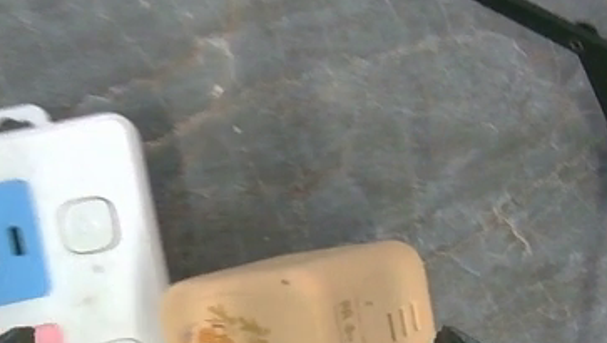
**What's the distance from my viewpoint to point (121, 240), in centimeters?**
About 20 cm from the camera.

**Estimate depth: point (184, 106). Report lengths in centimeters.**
Estimated at 24 cm.

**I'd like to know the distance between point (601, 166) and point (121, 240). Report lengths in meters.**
About 0.17 m apart.

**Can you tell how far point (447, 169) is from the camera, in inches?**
It's about 10 in away.

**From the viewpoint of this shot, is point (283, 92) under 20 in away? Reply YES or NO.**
YES

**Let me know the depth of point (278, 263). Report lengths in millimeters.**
Point (278, 263) sits about 192 mm away.

